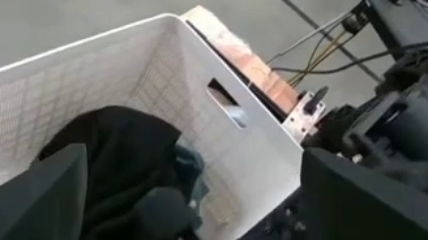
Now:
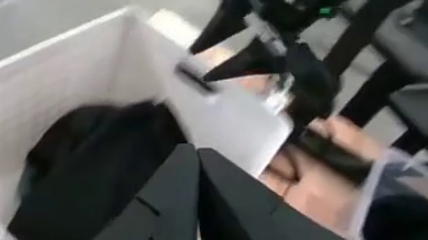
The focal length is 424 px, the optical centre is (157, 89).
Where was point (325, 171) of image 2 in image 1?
hidden
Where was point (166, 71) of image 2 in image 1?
[199, 81]
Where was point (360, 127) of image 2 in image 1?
hidden
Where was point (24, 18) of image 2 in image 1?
out of view
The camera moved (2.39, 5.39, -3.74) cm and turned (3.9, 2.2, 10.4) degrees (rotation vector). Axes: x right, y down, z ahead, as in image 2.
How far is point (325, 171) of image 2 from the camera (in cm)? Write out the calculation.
Match in image 1: hidden, so can't triangulate
Depth: about 83.5 cm
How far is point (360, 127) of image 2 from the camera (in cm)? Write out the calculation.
Match in image 1: hidden, so can't triangulate
Depth: about 112.9 cm
